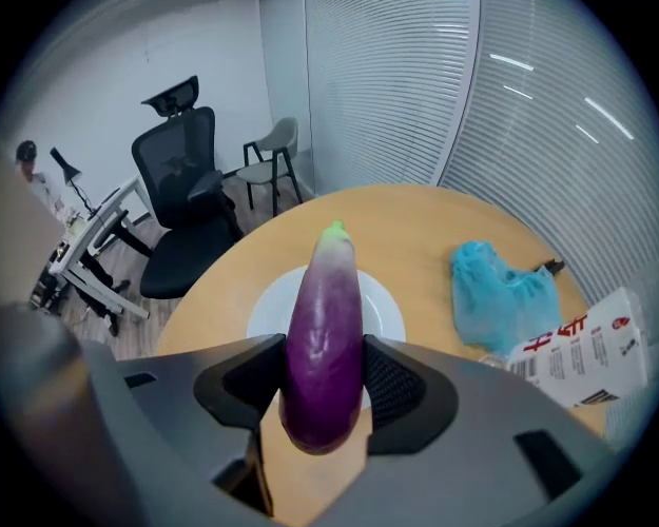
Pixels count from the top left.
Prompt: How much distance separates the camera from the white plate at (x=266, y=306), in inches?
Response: About 6.5 in

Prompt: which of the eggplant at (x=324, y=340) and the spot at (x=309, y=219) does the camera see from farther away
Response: The spot at (x=309, y=219)

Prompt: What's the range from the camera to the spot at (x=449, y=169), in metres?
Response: About 0.479 m

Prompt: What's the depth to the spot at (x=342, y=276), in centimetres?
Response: About 10.1 cm

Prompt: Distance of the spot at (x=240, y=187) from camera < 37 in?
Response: No

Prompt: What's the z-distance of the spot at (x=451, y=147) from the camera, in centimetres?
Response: About 42.2 cm

